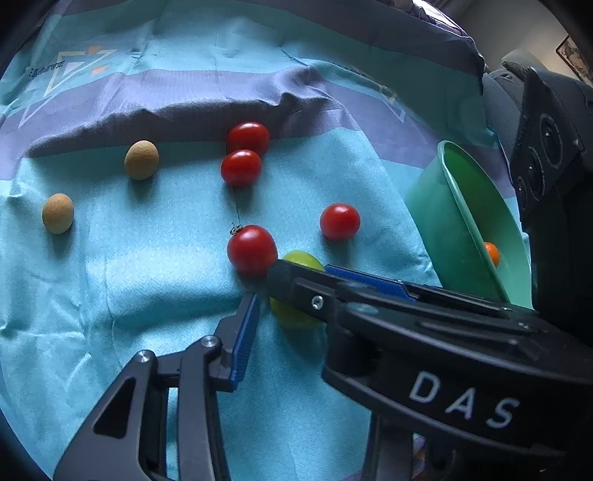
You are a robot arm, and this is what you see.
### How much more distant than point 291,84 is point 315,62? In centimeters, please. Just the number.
6.4

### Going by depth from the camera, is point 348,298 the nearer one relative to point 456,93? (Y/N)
Y

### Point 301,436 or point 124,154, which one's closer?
point 301,436

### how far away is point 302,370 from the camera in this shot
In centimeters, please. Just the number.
11.5

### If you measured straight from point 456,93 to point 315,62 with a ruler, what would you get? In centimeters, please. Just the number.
47.2

